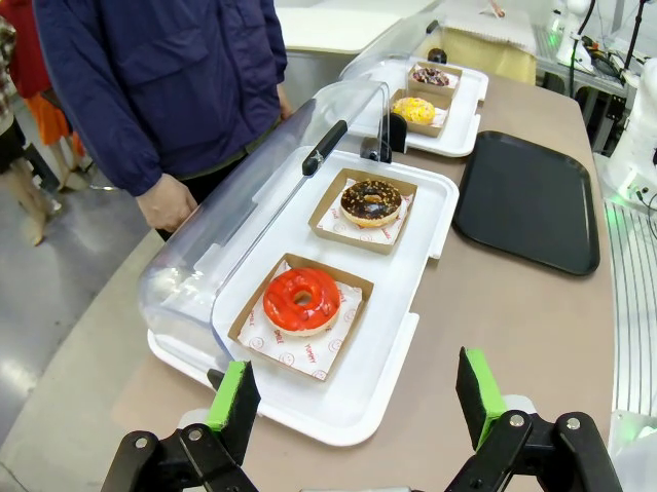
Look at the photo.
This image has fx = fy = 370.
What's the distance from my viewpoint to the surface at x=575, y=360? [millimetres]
Roughly 400 mm.
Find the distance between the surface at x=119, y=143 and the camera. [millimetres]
Approximately 531 mm.
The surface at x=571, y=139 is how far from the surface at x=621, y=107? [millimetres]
Straight line: 1400 mm.
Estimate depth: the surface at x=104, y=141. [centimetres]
The surface at x=104, y=141 sits about 51.5 cm away.
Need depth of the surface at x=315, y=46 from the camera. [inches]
About 44.9 in from the camera.
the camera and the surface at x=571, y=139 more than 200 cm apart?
No.
